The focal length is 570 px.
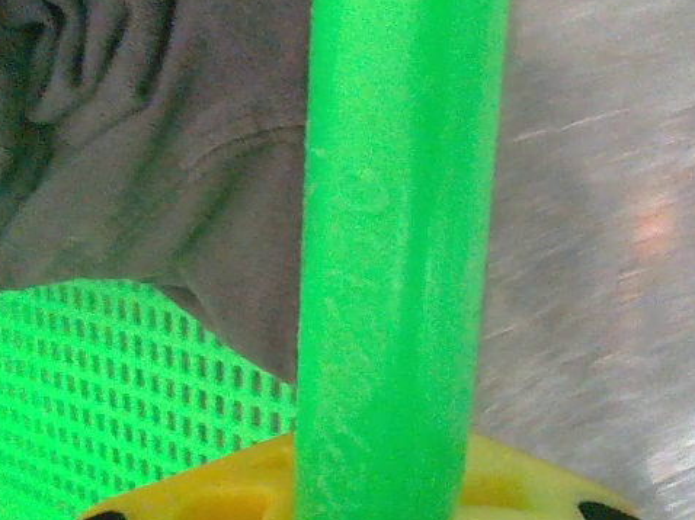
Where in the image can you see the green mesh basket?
(402,169)

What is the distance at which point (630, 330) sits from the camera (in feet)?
0.539

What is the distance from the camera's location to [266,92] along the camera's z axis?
0.152 metres

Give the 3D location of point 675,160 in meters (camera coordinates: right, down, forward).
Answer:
(0.087, -0.026, 0.149)

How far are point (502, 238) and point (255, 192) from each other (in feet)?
0.239

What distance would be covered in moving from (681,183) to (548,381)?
0.222 feet

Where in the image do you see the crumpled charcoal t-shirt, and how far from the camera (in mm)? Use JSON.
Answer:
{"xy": [134, 96], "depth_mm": 156}

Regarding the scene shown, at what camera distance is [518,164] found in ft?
0.526

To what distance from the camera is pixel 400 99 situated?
0.045 m

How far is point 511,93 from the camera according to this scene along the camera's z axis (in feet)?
0.511

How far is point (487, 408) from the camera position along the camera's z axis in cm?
18.3

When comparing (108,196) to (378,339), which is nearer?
(378,339)

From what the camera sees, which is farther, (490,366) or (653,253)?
(490,366)

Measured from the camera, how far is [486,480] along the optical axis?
7.0 cm

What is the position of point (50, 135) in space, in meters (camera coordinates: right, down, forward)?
(-0.090, -0.038, 0.170)

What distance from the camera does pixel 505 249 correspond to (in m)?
0.168

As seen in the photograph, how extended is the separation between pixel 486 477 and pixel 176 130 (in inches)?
5.04

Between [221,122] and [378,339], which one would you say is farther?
[221,122]

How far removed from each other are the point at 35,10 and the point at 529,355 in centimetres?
17.6
